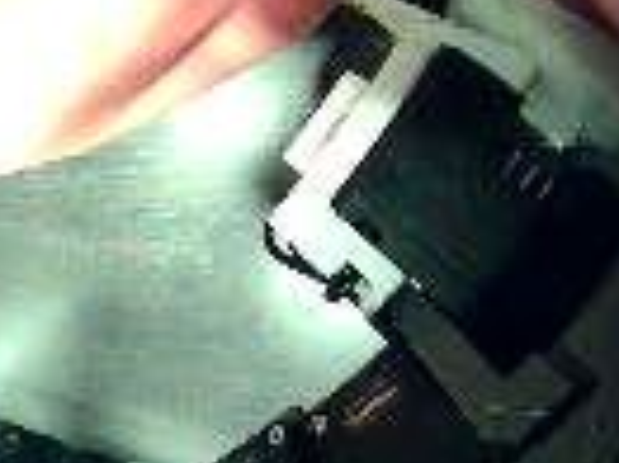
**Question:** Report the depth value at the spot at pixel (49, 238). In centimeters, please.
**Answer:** That's 14.6 centimeters.

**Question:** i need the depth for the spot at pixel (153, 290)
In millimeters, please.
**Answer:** The camera is 159 millimeters from the spot at pixel (153, 290).

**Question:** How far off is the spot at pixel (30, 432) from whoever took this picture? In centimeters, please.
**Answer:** The camera is 36.1 centimeters from the spot at pixel (30, 432).

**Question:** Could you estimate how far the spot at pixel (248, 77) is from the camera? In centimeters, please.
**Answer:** It's 12.4 centimeters away.

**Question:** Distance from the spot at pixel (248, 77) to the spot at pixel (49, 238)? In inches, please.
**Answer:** My estimate is 5.0 inches.

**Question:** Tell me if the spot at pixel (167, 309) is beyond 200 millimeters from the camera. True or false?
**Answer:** False

